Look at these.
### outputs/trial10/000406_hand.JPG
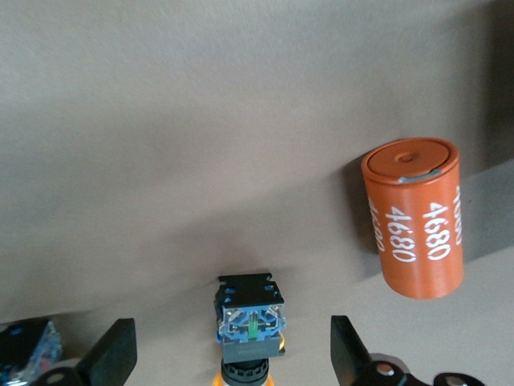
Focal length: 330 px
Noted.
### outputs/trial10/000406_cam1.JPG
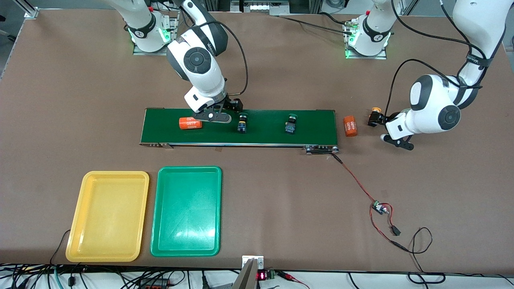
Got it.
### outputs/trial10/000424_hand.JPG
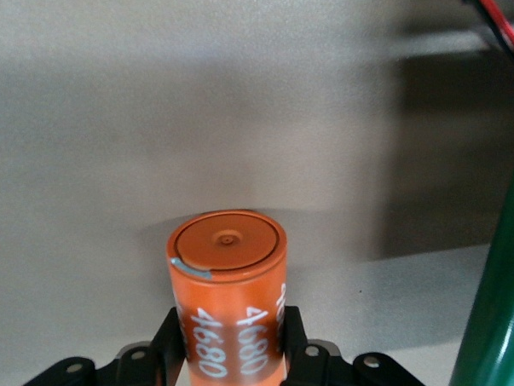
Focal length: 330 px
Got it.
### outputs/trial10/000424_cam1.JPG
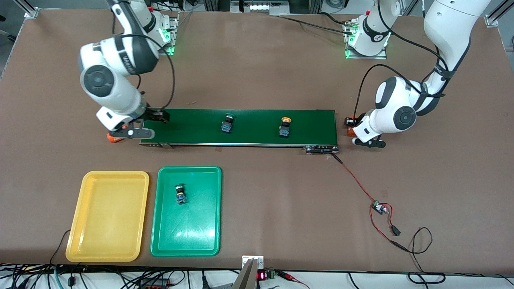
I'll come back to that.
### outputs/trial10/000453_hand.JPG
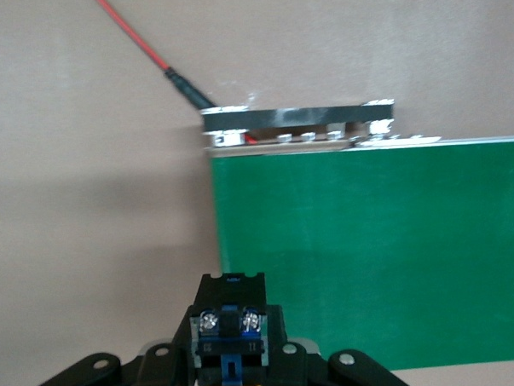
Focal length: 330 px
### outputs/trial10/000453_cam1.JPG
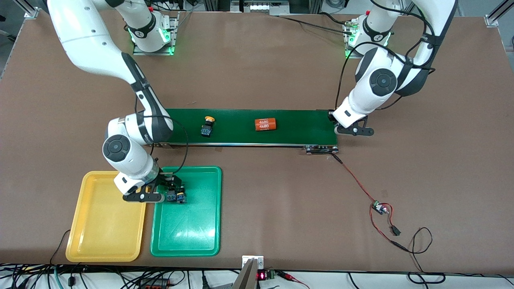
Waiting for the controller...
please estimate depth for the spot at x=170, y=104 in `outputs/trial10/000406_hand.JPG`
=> 5.9 inches
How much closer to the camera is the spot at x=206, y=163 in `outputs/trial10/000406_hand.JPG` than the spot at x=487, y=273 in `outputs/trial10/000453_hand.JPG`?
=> 1.6 inches
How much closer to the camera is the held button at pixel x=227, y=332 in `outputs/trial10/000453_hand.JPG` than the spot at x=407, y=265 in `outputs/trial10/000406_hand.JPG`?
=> 2.6 inches
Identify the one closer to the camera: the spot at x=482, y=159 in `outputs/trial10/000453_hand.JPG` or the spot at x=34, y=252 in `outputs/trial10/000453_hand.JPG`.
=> The spot at x=482, y=159 in `outputs/trial10/000453_hand.JPG`
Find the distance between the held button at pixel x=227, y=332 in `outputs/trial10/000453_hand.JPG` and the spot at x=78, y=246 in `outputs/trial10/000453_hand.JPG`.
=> 8.1 inches
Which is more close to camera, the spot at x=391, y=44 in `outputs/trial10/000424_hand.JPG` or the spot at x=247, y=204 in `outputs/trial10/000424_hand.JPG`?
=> The spot at x=391, y=44 in `outputs/trial10/000424_hand.JPG`
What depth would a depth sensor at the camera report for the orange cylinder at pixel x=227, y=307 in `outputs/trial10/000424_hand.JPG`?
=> 4.5 inches
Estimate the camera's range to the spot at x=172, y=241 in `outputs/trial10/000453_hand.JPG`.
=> 10.5 inches
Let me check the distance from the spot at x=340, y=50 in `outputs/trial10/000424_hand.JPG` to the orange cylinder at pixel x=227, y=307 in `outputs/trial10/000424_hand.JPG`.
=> 4.0 inches
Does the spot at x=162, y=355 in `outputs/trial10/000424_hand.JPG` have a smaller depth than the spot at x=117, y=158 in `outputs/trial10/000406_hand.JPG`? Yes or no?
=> Yes
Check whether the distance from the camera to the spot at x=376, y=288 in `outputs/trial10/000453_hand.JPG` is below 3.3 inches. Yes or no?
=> No
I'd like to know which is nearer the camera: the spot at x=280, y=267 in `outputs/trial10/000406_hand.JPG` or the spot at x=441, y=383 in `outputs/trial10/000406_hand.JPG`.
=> The spot at x=441, y=383 in `outputs/trial10/000406_hand.JPG`
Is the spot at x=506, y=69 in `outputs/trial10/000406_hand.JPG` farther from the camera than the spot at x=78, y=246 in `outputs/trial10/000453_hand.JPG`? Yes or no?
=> No
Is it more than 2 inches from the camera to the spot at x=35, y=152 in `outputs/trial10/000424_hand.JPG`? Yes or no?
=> Yes
